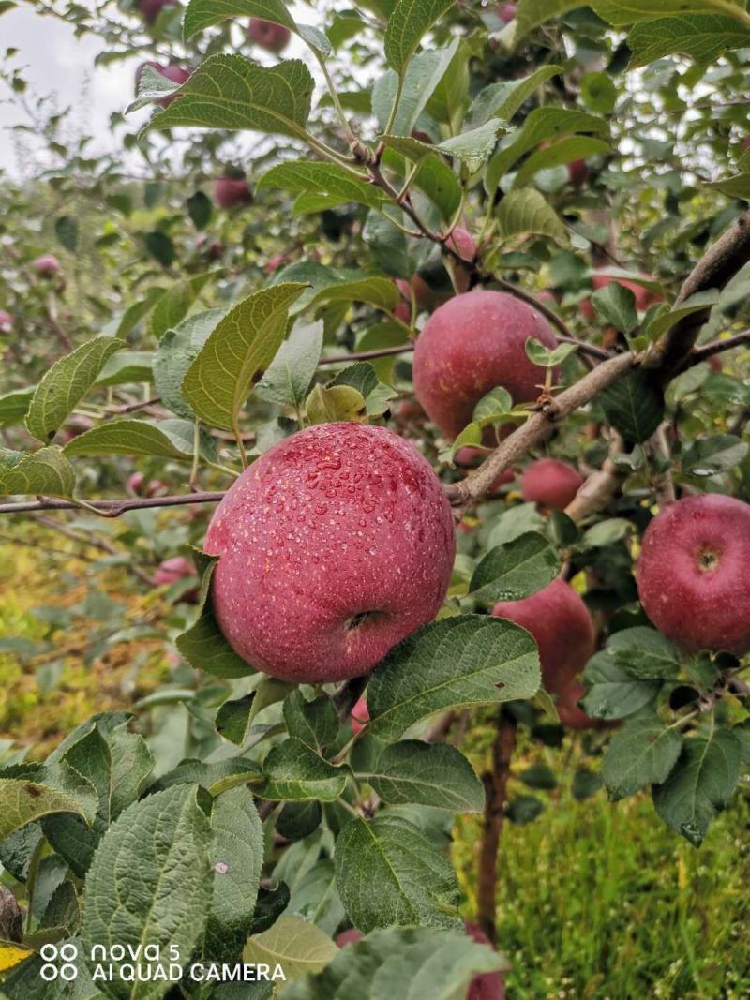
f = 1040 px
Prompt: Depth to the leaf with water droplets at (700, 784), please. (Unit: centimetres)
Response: ~45.8 cm

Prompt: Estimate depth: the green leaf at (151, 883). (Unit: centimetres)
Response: ~29.2 cm

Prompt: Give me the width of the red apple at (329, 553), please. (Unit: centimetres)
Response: ~8.3 cm

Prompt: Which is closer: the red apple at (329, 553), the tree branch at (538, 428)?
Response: the red apple

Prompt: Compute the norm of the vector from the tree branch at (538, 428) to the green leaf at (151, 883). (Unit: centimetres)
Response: ~23.4 cm

